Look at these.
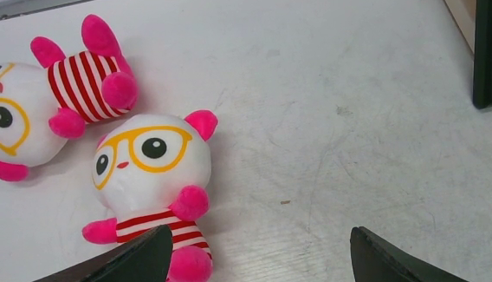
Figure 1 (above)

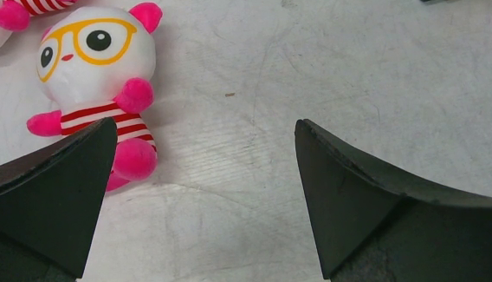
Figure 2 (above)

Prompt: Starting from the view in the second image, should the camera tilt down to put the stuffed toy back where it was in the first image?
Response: no

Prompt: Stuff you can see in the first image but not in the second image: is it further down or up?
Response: up

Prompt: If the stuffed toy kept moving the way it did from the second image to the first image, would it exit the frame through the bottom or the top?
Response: the bottom

